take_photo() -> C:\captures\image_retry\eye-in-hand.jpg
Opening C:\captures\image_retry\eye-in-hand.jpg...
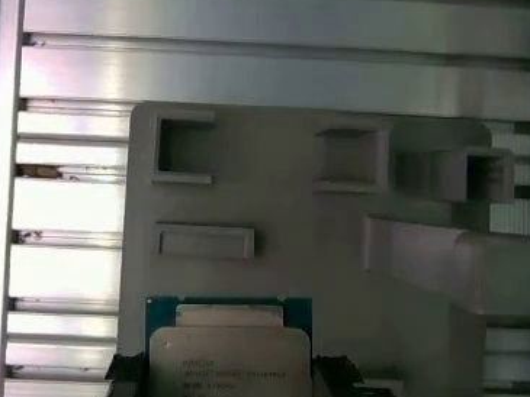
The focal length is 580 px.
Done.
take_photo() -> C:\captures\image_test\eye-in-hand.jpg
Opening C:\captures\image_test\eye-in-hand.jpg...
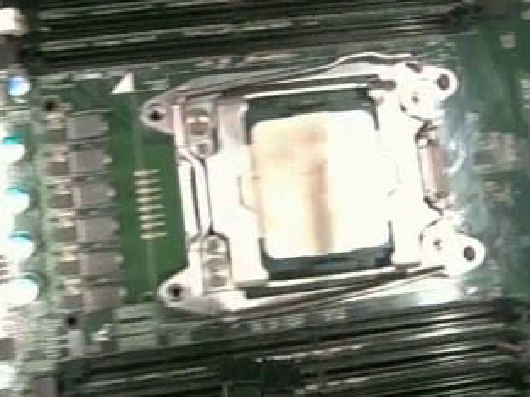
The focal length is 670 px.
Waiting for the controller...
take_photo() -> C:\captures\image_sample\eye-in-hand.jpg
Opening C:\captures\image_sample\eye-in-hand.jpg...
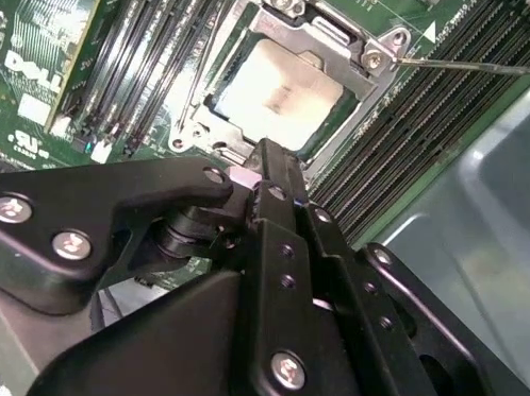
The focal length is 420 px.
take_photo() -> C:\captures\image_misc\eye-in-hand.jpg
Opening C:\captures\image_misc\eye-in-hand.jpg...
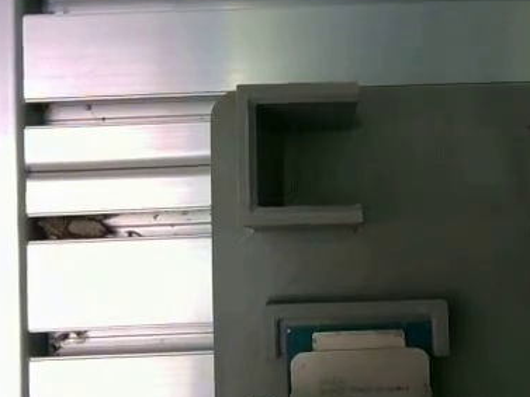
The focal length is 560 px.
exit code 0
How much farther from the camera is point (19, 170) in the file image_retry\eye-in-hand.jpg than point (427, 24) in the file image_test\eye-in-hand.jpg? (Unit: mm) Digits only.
108
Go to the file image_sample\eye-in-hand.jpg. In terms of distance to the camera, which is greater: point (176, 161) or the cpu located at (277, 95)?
cpu located at (277, 95)
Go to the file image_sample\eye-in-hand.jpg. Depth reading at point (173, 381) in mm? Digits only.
61
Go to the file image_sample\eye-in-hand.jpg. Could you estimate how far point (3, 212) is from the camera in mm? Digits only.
66
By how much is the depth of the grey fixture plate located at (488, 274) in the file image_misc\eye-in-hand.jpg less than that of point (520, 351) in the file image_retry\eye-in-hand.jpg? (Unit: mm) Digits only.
196
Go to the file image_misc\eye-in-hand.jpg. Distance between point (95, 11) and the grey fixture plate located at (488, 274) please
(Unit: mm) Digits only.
166
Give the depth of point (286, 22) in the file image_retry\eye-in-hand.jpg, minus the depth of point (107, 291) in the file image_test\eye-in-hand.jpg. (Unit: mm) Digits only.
145
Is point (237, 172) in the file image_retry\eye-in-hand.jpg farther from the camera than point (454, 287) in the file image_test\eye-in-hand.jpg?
yes
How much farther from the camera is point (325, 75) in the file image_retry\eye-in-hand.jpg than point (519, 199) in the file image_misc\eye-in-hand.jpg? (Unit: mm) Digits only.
173
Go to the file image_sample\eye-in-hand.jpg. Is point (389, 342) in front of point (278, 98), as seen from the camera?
yes
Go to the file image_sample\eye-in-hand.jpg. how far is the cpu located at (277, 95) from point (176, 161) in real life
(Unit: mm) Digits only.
89
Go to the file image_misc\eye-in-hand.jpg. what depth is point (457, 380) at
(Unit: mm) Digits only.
178
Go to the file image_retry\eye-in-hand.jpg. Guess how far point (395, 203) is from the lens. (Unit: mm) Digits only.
355
